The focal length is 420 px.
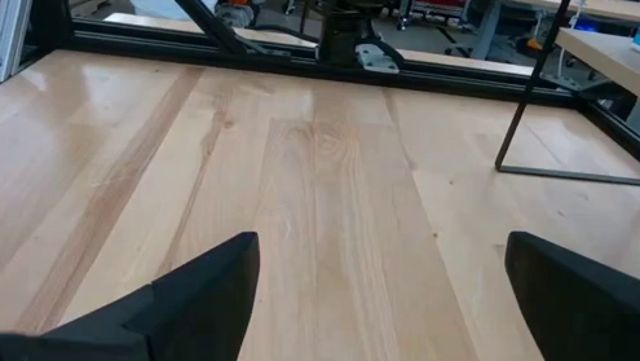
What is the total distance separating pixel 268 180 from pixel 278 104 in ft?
0.502

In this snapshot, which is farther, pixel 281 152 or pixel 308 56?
pixel 308 56

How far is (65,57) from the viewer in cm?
51.6

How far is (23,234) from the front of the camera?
0.277 m

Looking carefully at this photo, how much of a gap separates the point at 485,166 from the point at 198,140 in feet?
0.940

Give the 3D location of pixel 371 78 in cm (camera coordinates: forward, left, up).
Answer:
(56.1, -7.0, 13.8)

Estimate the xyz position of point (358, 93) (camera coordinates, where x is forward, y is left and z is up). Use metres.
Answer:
(0.538, -0.051, 0.112)

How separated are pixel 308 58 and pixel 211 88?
14.3 centimetres

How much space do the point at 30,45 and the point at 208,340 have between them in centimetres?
56.9

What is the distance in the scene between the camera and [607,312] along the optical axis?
68 mm

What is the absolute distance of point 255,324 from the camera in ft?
0.796

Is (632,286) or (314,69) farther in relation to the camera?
(314,69)

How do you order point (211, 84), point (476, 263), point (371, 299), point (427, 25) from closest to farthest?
point (371, 299) → point (476, 263) → point (211, 84) → point (427, 25)

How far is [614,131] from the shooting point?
0.523 m

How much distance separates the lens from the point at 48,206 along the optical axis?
0.302 meters

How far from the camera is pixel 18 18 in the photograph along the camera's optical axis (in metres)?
0.460

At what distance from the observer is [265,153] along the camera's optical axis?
393mm

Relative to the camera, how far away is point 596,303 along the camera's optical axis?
0.071 metres

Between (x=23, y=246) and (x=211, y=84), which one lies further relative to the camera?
(x=211, y=84)

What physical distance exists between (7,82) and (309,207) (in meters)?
0.356

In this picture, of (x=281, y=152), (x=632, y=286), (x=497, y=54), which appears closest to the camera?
(x=632, y=286)

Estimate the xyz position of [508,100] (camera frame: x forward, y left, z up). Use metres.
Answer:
(0.580, -0.270, 0.115)

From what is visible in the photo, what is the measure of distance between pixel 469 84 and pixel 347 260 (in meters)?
0.381
